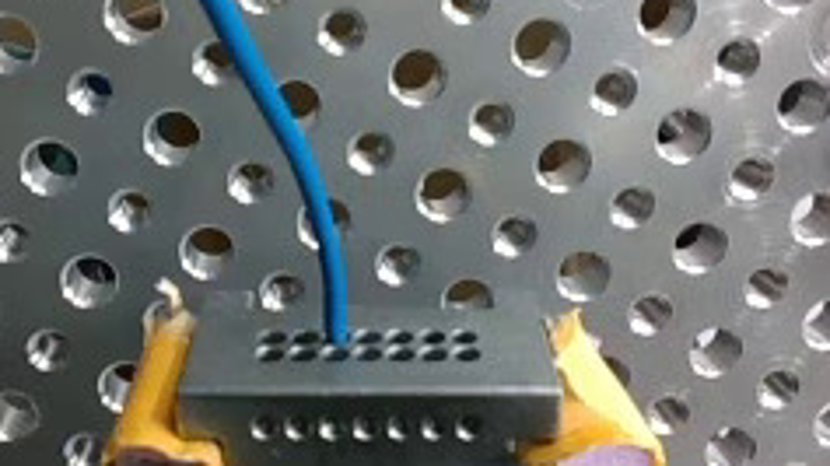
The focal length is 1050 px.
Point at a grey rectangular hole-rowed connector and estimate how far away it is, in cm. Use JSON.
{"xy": [425, 397], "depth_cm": 11.2}
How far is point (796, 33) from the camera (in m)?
0.169
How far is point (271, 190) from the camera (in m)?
0.171
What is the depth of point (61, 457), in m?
0.183
